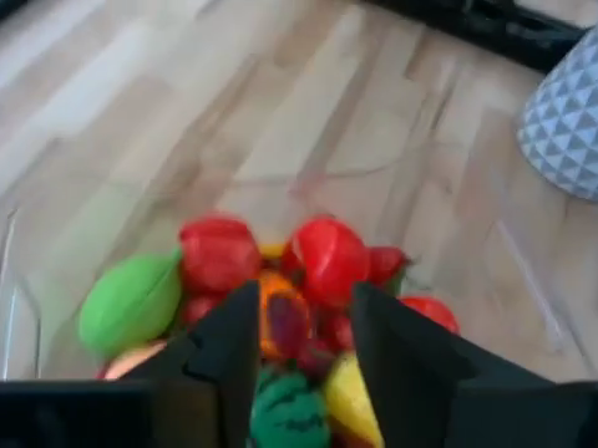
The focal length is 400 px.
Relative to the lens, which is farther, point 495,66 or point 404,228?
point 495,66

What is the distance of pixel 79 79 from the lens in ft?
1.135

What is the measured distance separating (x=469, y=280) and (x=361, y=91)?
20.2 centimetres

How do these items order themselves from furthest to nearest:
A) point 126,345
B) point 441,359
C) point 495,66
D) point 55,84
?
point 495,66 → point 55,84 → point 126,345 → point 441,359

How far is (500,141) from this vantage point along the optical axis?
15.67 inches

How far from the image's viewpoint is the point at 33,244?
0.272 m

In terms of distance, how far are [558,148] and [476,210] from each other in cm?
8.7

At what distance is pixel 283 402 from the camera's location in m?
0.204

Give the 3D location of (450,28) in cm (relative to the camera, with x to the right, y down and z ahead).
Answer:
(16.6, -21.6, 45.7)

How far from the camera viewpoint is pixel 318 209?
327 mm

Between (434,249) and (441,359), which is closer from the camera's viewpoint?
(441,359)

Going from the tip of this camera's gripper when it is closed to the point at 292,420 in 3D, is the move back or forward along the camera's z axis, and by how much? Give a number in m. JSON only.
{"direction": "forward", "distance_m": 0.095}

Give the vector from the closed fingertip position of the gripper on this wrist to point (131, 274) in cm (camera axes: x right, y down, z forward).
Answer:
(-10.0, 0.9, 11.9)

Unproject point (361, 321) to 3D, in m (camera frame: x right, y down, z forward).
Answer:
(0.014, 0.023, 0.095)

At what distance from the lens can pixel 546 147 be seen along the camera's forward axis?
36.7 cm

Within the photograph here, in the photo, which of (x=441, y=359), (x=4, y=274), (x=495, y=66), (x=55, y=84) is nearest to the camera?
(x=441, y=359)

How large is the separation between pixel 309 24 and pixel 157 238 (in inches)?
11.36

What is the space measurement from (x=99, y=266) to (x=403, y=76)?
33.7cm

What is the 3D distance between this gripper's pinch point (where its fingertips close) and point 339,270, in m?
0.132

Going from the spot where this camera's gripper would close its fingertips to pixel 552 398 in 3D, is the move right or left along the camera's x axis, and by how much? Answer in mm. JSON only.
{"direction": "right", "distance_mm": 23}

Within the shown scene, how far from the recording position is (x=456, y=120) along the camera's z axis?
0.402 metres

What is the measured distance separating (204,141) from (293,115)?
86 mm

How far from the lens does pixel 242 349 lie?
7.1cm

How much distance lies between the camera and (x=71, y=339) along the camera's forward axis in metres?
0.249

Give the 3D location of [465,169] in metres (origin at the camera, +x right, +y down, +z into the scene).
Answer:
(0.149, -0.049, 0.374)

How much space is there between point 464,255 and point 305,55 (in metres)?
0.245

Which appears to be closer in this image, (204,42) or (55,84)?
(55,84)
